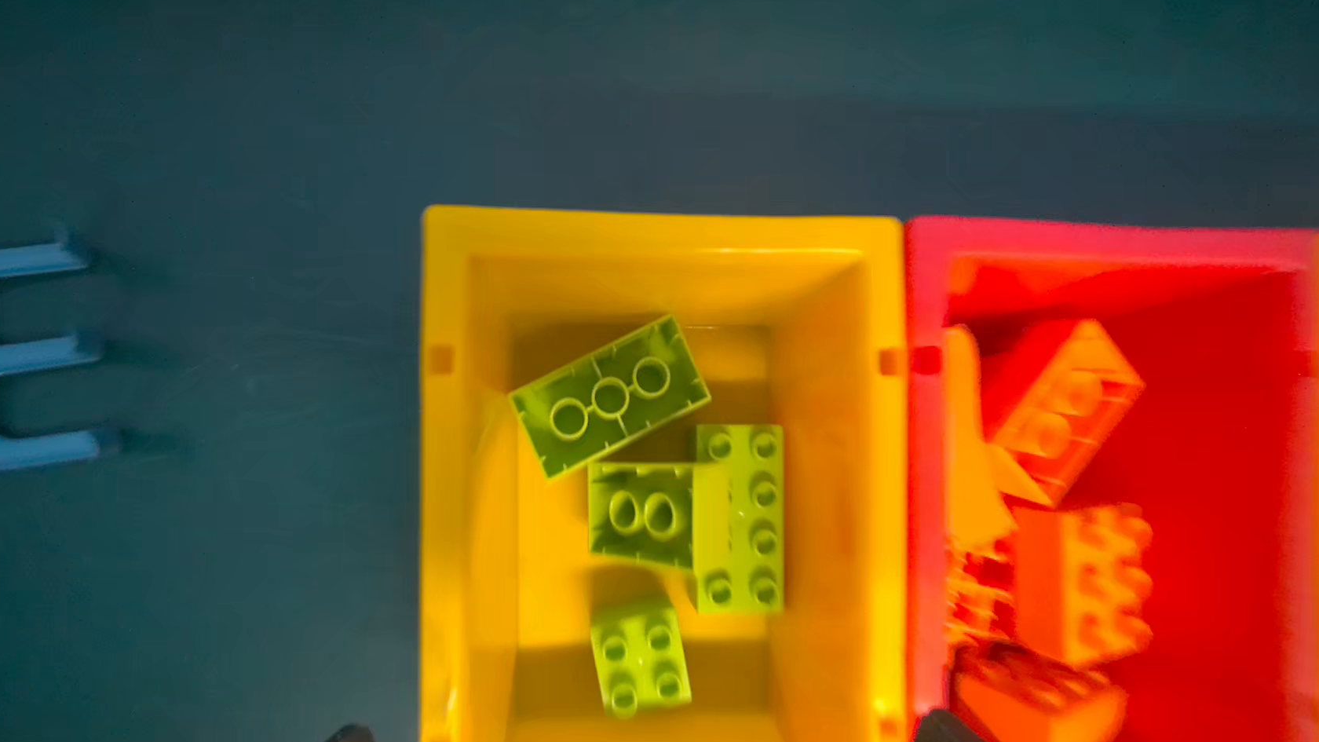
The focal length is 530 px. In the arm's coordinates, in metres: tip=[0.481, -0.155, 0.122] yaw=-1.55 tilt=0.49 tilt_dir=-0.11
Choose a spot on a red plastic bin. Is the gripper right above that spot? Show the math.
Red plastic bin: pixel (1116, 239)
Where the gripper would land: (611, 578)
Gap right in the picture ≈ 0.138 m
Gap up in the picture ≈ 0.100 m
Picture right, in the arm's axes = (cos(yaw), sin(yaw)) = (cos(-1.55), sin(-1.55)) = (0.021, -1.000)
Picture up, in the arm's axes = (-sin(yaw), cos(yaw)) = (1.000, 0.021)
Move = gap right × picture right + gap up × picture up = 0.138 × (0.021, -1.000) + 0.100 × (1.000, 0.021) = (0.103, -0.136) m
New position = tip + move = (0.481, -0.155) + (0.103, -0.136) = (0.584, -0.291) m
Length of the move = √(0.103² + (-0.136)²) = 0.171 m
Lined up (within 0.02 m)? 0.171 ≥ 0.02, so no
